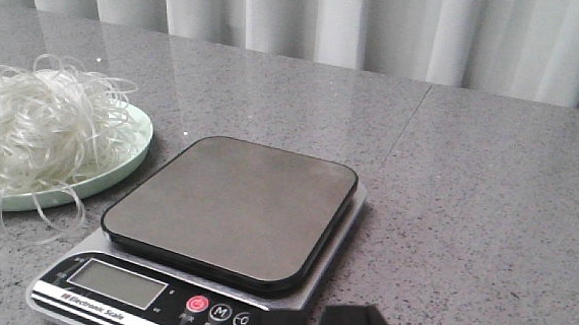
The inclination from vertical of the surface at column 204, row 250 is 89°.
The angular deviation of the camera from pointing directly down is 60°.
